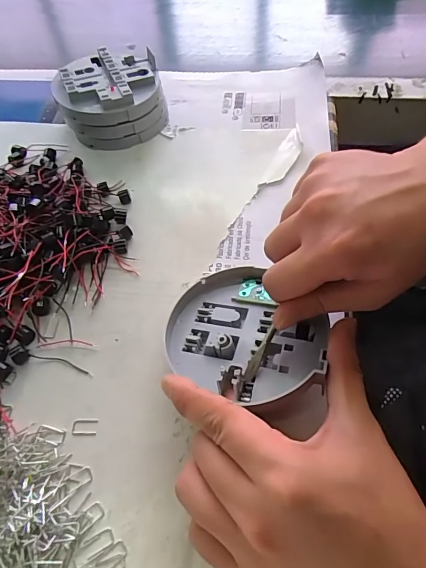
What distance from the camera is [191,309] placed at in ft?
0.921

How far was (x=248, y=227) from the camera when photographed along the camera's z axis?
0.331 metres

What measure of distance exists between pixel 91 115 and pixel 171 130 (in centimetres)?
8.4

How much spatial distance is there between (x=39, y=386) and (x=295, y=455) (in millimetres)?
180

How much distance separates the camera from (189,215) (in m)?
0.341

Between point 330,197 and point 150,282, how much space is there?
0.519ft

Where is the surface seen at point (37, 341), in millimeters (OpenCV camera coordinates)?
(-127, 41, 286)

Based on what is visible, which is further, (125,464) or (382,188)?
(125,464)

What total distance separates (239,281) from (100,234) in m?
0.123

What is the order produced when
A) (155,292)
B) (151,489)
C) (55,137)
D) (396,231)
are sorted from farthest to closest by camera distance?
1. (55,137)
2. (155,292)
3. (151,489)
4. (396,231)

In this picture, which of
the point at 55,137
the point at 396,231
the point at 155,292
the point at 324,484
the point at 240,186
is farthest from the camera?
the point at 55,137

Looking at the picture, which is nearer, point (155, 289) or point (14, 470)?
point (14, 470)

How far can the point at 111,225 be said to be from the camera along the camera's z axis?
334mm

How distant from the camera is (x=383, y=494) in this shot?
0.182m

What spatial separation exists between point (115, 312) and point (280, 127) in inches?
9.78

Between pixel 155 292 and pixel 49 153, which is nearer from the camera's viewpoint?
pixel 155 292

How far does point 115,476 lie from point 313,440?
0.404 ft

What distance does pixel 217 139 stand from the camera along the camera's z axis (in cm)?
38.7

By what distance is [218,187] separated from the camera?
1.166 feet

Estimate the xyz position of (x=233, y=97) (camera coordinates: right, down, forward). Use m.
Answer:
(0.023, -0.209, 0.418)

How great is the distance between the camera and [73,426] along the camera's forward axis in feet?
0.845

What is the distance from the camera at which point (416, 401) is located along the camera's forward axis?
1.156ft

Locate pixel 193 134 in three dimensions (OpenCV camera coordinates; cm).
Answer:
(-2.0, -15.4, 38.9)
